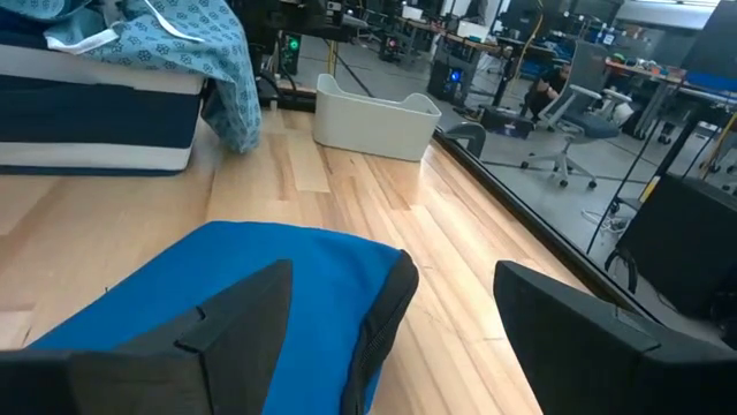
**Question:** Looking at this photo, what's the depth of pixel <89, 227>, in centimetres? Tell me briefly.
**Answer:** About 30.6 cm from the camera.

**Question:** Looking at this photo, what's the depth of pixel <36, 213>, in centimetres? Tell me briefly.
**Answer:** About 30.8 cm from the camera.

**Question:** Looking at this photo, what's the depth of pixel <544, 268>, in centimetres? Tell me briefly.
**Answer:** About 41.4 cm from the camera.

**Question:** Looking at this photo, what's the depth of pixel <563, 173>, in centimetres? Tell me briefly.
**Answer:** About 334.6 cm from the camera.

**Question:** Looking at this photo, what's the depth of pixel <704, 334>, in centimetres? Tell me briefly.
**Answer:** About 175.9 cm from the camera.

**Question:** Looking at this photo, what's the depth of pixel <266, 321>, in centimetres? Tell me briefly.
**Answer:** About 8.2 cm from the camera.

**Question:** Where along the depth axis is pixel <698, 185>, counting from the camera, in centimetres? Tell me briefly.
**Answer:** Somewhere near 194.3 cm.

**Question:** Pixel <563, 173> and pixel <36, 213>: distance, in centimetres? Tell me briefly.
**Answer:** About 369.1 cm, straight-line.

